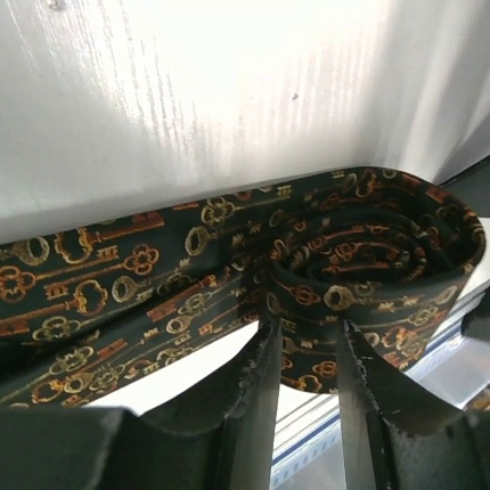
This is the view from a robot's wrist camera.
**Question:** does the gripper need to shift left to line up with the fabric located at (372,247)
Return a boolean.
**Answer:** False

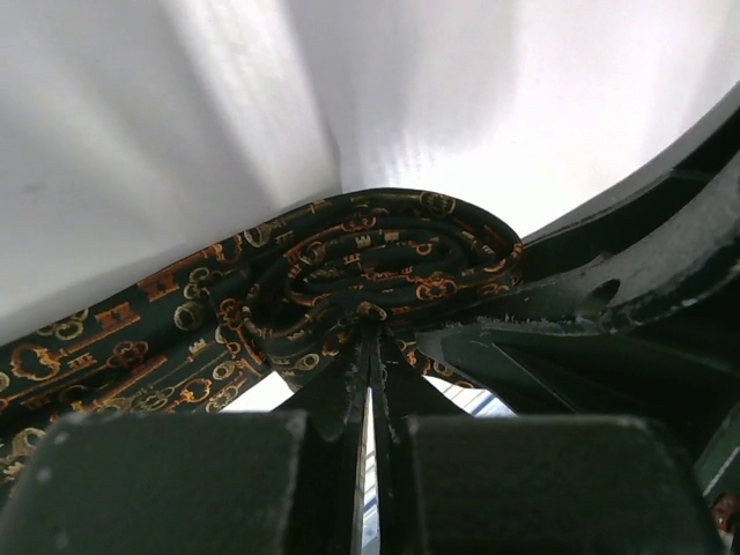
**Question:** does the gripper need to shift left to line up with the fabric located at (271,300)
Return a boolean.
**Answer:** True

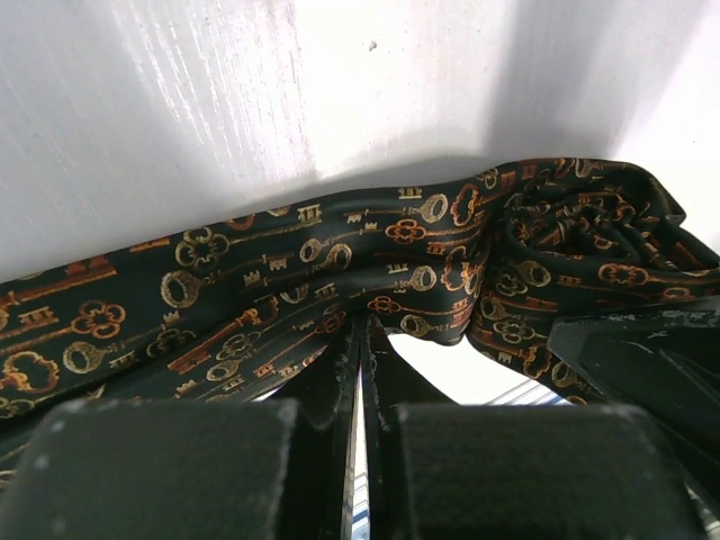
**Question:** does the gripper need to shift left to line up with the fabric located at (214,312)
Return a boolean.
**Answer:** True

